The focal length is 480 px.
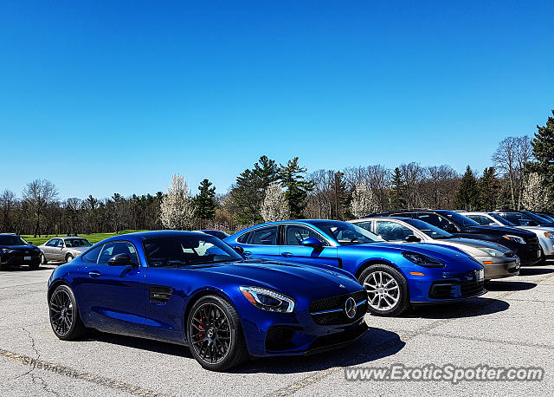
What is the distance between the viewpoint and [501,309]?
728 cm

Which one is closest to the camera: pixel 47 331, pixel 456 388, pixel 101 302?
pixel 456 388

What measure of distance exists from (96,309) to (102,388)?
1.80 m

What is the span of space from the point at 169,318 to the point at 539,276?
996cm

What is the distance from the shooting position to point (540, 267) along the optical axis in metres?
13.5

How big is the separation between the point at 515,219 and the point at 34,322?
14767 mm

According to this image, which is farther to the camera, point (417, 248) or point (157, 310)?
point (417, 248)

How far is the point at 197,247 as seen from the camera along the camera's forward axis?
5.85m

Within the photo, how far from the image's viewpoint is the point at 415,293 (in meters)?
6.71

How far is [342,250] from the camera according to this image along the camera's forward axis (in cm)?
750

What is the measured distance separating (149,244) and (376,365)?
2942 mm

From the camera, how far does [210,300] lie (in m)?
4.64

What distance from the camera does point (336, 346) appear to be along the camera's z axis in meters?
4.56

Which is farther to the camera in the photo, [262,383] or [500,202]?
[500,202]

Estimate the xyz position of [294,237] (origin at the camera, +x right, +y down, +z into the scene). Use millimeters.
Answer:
(303, 672, 8133)

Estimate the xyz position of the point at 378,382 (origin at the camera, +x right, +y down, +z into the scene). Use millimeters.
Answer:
(865, 1565, 4055)

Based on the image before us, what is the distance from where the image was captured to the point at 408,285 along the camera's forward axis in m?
6.80

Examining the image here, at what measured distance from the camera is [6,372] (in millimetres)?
4754

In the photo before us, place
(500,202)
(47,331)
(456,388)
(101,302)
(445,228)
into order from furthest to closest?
1. (500,202)
2. (445,228)
3. (47,331)
4. (101,302)
5. (456,388)

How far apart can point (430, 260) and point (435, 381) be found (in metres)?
3.04

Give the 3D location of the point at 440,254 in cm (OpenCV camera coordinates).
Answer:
(243, 83, 711)

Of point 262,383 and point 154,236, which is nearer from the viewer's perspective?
point 262,383

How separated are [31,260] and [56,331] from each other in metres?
16.2
